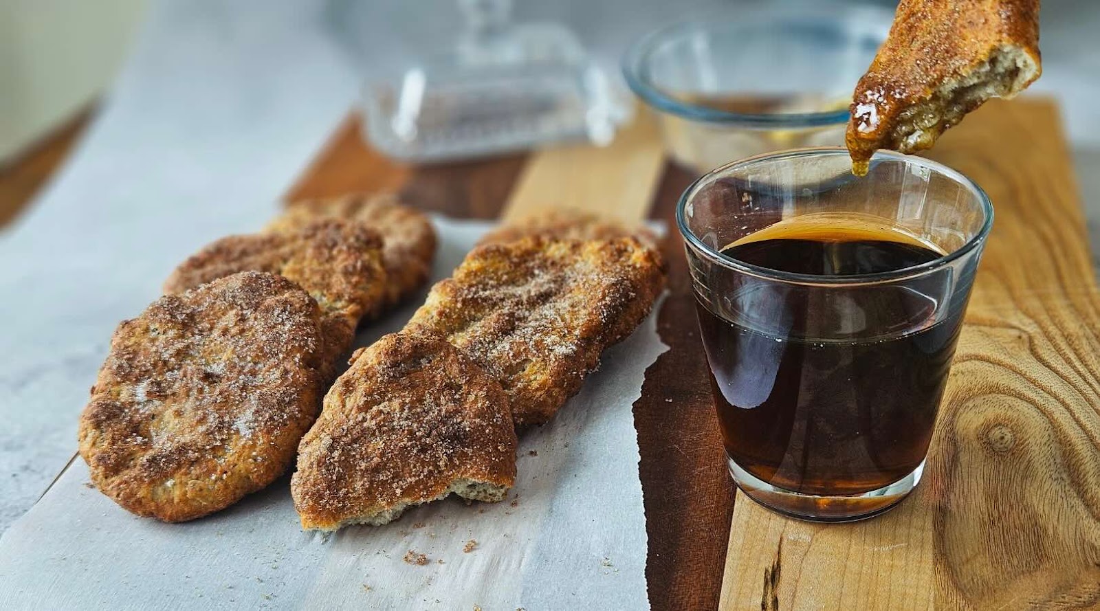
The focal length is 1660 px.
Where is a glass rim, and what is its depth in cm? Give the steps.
Location: (833, 278)
Edge pixels: (676, 221), (991, 221)
Size in pixels = 991 − 676 = 315 px
True size ≈ 7.8 cm
Depth = focal length × true size ÷ size in pixels = 1660 × 7.8 ÷ 315 = 41.1 cm
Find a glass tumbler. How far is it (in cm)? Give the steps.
Location: (832, 328)
Edge pixels: (819, 520), (839, 148)
Size in pixels = √((839 − 819)² + (520 − 148)²) = 373 px
True size ≈ 9.7 cm
Depth = focal length × true size ÷ size in pixels = 1660 × 9.7 ÷ 373 = 43.2 cm
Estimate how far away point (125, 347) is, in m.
0.476
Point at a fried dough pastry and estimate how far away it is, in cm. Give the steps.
Location: (542, 312)
Edge pixels: (406, 328), (663, 277)
Size in pixels = √((663 − 406)² + (328 − 277)²) = 262 px
True size ≈ 7.8 cm
Depth = focal length × true size ÷ size in pixels = 1660 × 7.8 ÷ 262 = 49.4 cm
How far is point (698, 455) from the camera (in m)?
0.470
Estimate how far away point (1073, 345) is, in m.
0.513
